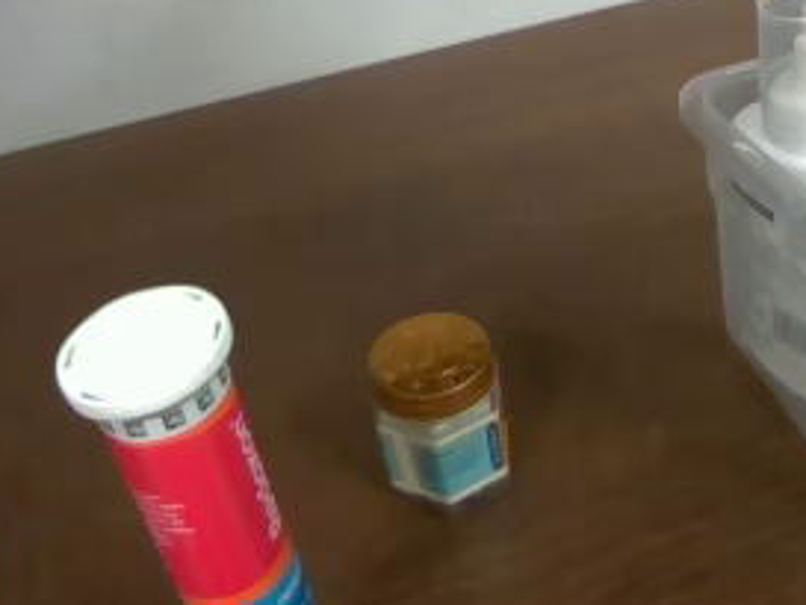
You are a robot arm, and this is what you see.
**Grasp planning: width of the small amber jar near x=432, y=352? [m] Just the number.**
0.037

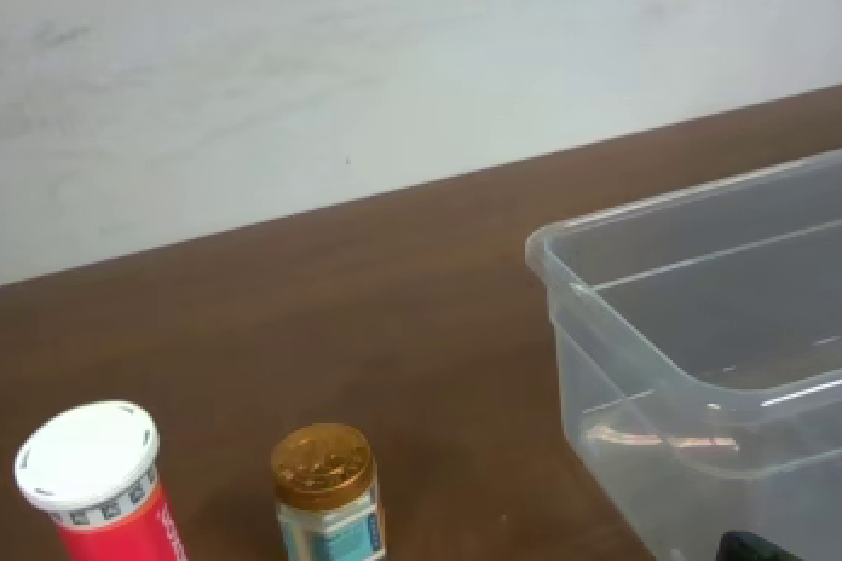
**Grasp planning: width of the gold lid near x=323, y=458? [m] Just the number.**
0.039

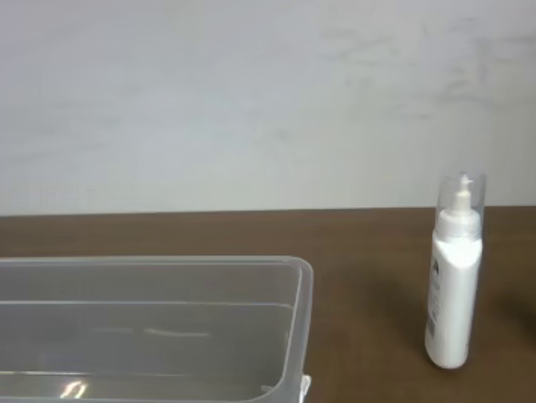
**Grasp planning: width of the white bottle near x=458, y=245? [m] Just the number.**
0.028

